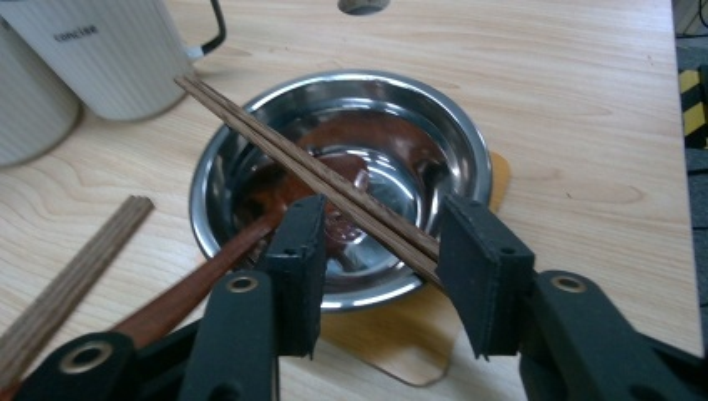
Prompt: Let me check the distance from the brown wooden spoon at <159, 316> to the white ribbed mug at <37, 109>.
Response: Roughly 229 mm.

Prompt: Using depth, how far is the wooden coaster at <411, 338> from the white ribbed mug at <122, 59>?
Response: Roughly 244 mm.

